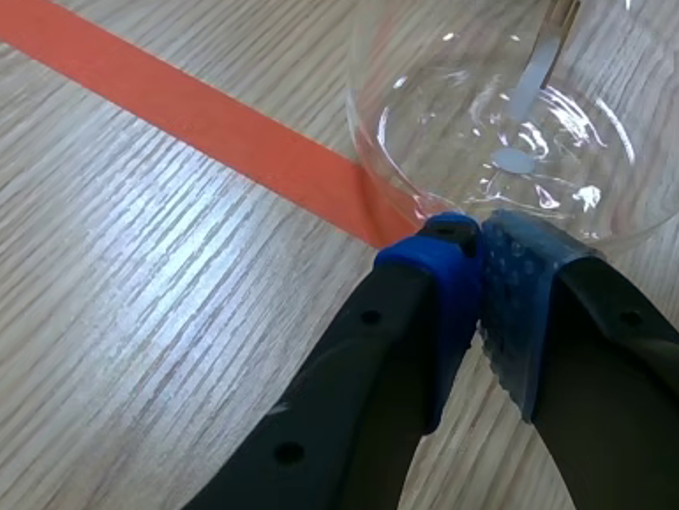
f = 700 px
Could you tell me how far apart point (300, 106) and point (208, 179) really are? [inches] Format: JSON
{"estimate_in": 1.3}
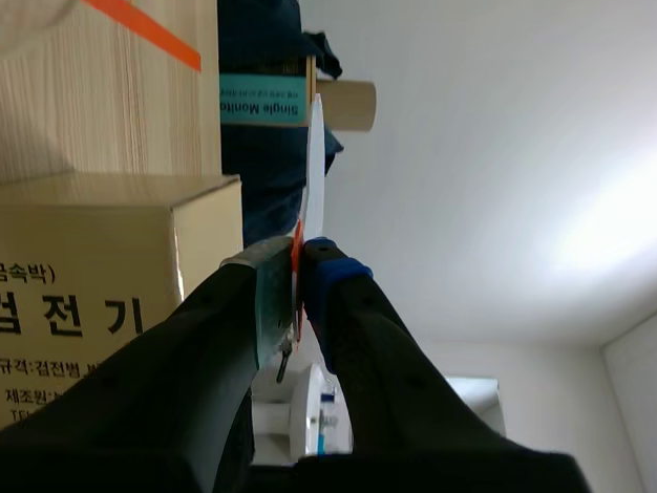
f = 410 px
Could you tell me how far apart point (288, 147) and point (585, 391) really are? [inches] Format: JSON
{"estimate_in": 98.5}
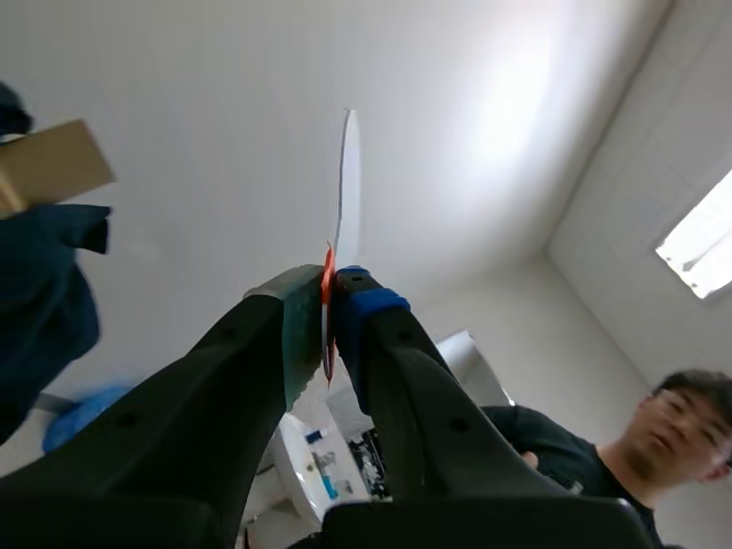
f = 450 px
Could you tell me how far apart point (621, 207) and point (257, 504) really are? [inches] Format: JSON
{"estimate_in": 86.5}
